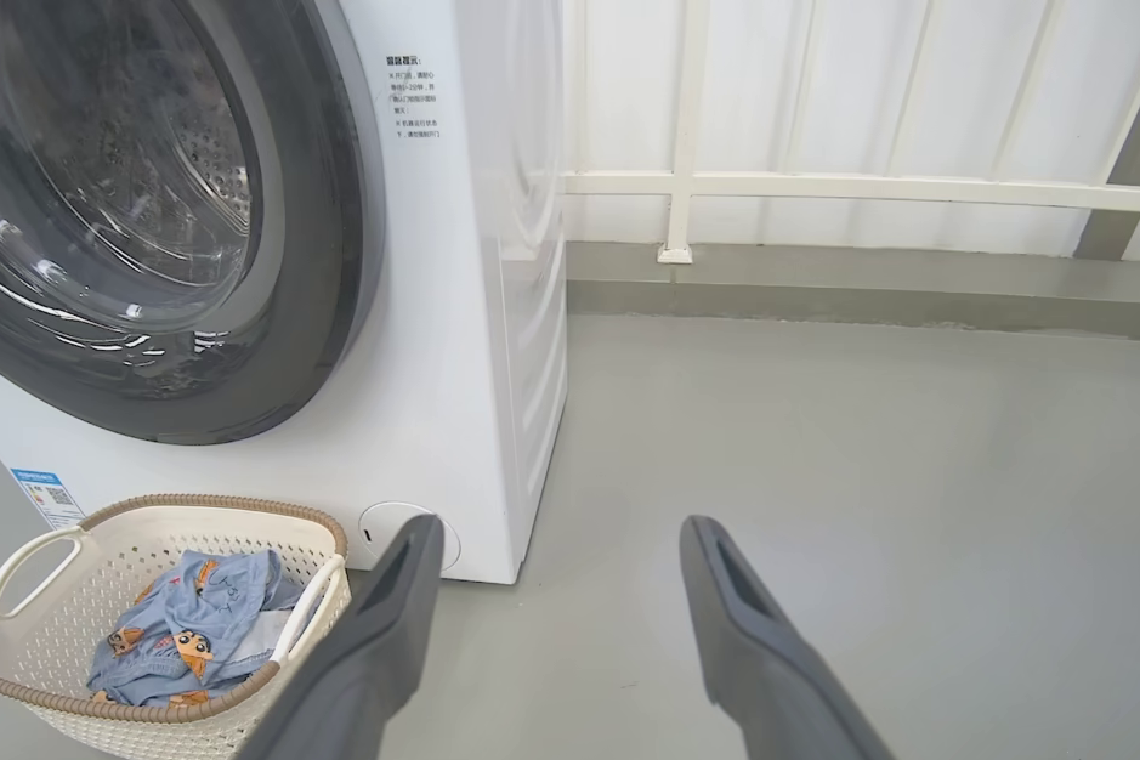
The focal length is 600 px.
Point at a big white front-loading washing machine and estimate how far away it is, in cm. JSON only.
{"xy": [199, 202], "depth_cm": 47.3}
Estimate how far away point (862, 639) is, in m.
0.573
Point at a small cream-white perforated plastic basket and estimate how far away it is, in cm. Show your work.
Position in the image: (33, 645)
Opposite edges: (85, 742), (224, 498)
Size in the image = √((224 - 85)² + (742 - 498)²) = 281 px
Real size ≈ 22.7 cm
Depth = focal length · real size / size in the image = 600 · 22.7 / 281 = 48.5 cm
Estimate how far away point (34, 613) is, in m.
0.513
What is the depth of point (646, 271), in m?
1.215
